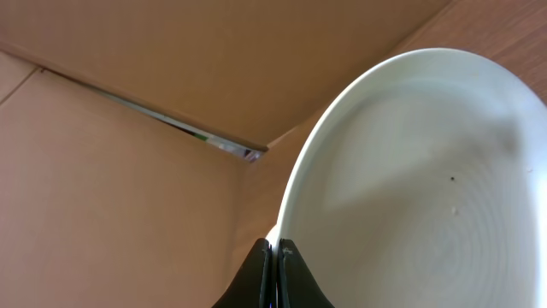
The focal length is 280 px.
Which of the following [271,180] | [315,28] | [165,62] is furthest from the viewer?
[271,180]

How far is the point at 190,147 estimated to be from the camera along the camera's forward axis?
90.2cm

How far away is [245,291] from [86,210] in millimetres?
770

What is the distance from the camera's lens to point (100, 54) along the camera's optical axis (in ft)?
2.155

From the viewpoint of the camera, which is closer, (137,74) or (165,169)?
(137,74)

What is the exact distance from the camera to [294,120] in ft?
2.610

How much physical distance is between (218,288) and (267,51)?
636 millimetres

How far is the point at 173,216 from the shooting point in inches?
30.89

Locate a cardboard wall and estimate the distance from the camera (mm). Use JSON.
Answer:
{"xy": [128, 171], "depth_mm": 765}

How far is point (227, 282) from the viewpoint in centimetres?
77.7

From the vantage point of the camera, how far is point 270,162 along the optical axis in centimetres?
83.6

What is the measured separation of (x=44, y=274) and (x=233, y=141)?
0.576 metres

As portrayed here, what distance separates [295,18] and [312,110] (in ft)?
0.906

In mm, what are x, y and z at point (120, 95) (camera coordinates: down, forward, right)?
(-171, 790, -444)

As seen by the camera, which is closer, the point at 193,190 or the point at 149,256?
the point at 149,256

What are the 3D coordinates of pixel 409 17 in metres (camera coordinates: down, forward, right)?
(-0.247, 0.494, 0.243)

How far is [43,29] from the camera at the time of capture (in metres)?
0.609

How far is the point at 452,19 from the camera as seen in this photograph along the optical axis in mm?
455
